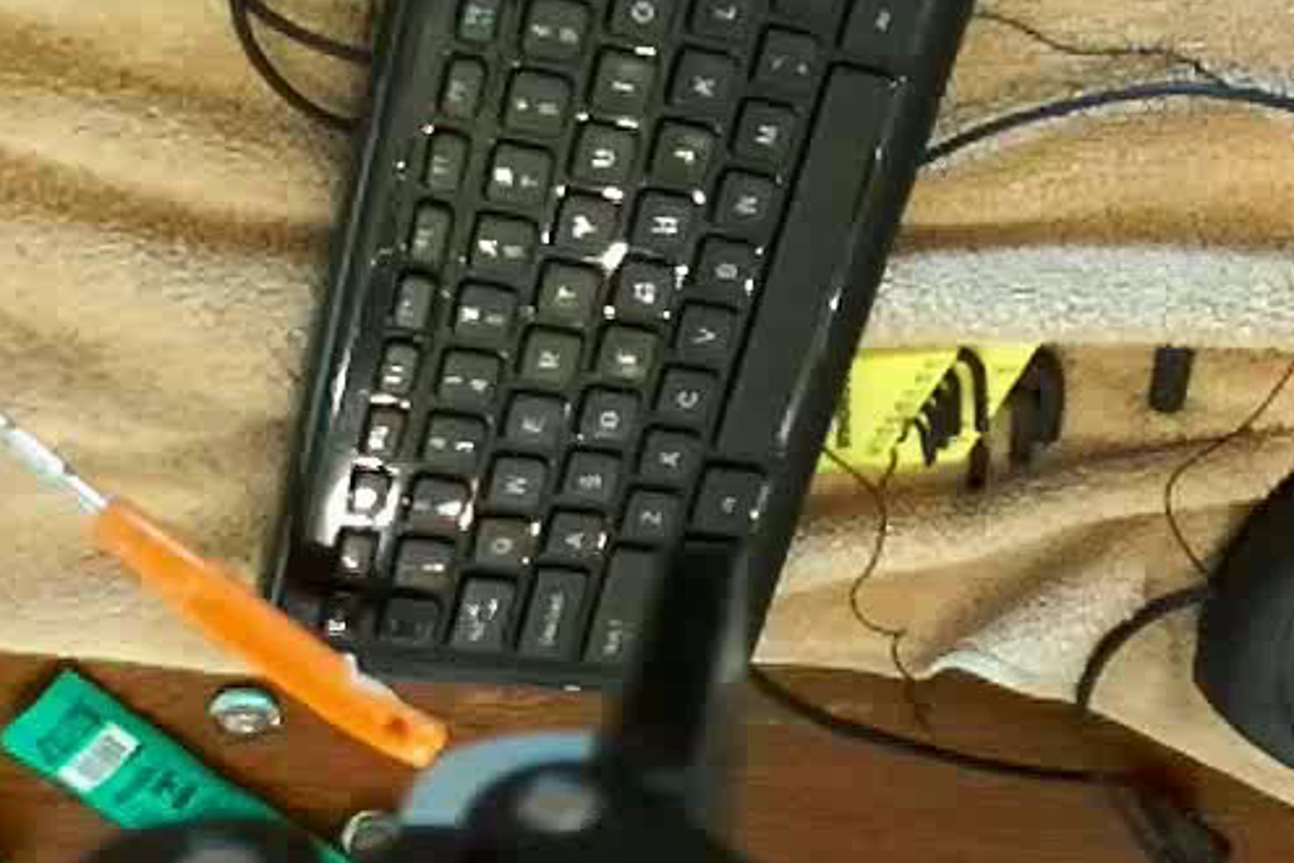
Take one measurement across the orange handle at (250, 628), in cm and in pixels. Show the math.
Real size ~ 10.4 cm
Endpoints: (96, 518), (434, 760)
Size in the image = sqrt((434 - 96)**2 + (760 - 518)**2) = 416 px
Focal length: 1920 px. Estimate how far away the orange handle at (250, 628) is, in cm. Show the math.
Depth = focal length * real size / size in the image = 1920 * 10.4 / 416 = 48.0 cm
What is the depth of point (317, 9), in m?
0.47
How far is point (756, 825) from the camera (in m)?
0.64
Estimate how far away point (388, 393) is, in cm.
48.7
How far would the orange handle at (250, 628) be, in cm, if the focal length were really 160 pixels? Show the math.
Depth = focal length * real size / size in the image = 160 * 10.4 / 416 = 4.0 cm
